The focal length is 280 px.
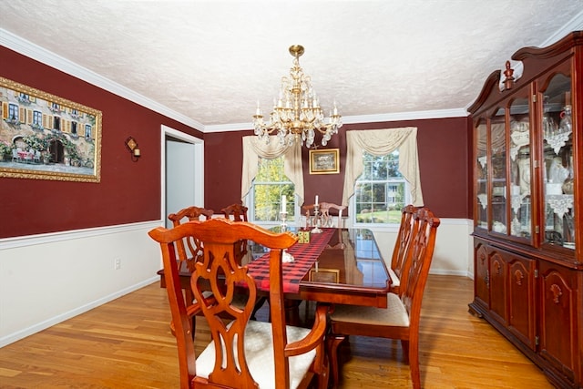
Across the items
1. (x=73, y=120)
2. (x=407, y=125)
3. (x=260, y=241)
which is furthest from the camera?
(x=407, y=125)

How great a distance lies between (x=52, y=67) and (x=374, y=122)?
3.90m

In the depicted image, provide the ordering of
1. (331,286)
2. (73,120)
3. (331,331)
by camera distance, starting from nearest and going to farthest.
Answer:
(331,286) < (331,331) < (73,120)

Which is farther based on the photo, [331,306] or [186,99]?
[186,99]

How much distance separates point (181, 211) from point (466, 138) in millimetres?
3981

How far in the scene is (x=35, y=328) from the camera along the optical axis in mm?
2363

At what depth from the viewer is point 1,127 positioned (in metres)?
2.17

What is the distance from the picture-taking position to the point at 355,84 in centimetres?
308

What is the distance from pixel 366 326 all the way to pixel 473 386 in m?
0.84

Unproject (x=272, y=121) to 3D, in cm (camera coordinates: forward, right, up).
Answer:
(249, -17, 65)

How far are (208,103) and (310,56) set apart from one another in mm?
1796

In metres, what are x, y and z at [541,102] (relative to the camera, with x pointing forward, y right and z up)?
(1.82, 1.63, 0.60)

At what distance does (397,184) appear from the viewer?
435 cm

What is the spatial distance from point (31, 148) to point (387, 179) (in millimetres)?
4225

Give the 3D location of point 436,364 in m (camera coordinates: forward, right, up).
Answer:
(1.92, 1.00, -1.17)

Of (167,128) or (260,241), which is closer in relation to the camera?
(260,241)

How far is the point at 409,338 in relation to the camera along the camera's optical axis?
1.54 meters

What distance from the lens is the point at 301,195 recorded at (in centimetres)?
454

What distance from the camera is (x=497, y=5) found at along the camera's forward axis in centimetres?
182

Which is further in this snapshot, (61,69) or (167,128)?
(167,128)

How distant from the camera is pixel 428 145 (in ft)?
13.7

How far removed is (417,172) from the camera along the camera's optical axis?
4.15m

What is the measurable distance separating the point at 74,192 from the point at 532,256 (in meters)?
3.87
